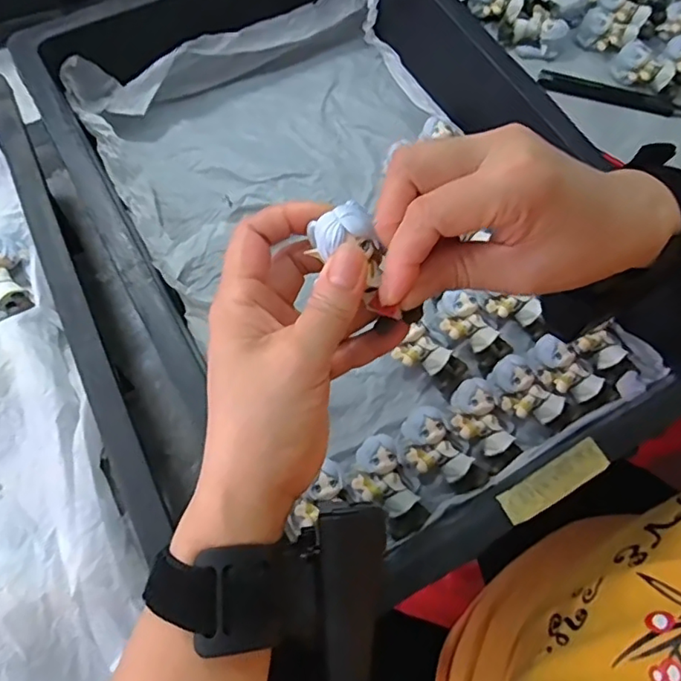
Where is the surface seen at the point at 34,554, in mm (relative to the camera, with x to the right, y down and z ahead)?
(-160, 112, 296)

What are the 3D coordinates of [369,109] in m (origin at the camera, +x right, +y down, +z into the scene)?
(0.026, -0.206, 0.502)

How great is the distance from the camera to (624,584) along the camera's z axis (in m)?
0.294

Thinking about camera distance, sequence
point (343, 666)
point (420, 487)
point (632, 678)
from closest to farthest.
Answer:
point (343, 666) < point (632, 678) < point (420, 487)

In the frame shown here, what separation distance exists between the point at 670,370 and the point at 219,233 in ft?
1.121

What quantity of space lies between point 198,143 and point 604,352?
1.180 ft

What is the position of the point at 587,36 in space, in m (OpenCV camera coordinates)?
(0.233, -0.286, 0.527)

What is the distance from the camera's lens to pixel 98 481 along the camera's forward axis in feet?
0.998

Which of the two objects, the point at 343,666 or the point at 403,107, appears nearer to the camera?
the point at 343,666

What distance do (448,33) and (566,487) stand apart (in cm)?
35.2

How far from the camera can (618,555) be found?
1.070ft

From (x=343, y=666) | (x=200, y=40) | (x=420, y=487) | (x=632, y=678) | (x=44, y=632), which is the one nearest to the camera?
(x=343, y=666)

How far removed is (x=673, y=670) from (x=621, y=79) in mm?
481

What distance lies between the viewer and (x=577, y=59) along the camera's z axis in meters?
0.527

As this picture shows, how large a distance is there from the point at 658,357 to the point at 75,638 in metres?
0.398

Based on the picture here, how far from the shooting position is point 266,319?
0.233 m

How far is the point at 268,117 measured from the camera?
0.496 meters

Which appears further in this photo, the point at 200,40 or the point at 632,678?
the point at 200,40

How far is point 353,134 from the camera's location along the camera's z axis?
1.612 ft

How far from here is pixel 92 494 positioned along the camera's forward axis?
0.980 ft

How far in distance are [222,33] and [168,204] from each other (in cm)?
15.0

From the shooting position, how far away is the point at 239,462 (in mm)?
209
